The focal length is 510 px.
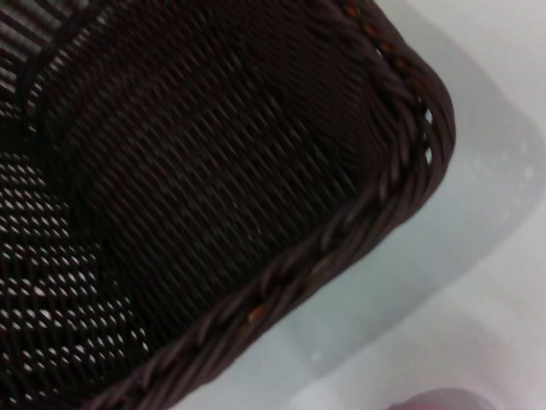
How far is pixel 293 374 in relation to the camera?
0.307 meters

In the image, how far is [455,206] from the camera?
294mm

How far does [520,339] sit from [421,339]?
1.95 inches

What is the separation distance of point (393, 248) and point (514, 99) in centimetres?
10.8

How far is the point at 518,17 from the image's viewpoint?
0.305m

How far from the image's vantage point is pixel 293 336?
313 millimetres

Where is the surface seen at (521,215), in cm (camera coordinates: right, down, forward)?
(13.0, 0.5, 28.0)

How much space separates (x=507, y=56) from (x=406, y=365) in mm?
185

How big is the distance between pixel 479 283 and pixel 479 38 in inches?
5.69

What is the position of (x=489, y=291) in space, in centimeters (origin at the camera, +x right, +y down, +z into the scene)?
(11.2, 4.5, 27.7)

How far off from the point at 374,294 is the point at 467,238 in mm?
60

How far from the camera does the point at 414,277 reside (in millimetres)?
294

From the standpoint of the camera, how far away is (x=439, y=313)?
28.4 cm

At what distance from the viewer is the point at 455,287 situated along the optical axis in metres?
0.284

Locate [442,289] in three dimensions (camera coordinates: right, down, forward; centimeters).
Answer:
(9.0, 4.6, 28.7)

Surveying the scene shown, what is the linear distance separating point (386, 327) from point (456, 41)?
176 millimetres

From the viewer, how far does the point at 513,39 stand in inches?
11.91

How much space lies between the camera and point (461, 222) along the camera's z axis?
29.1 centimetres
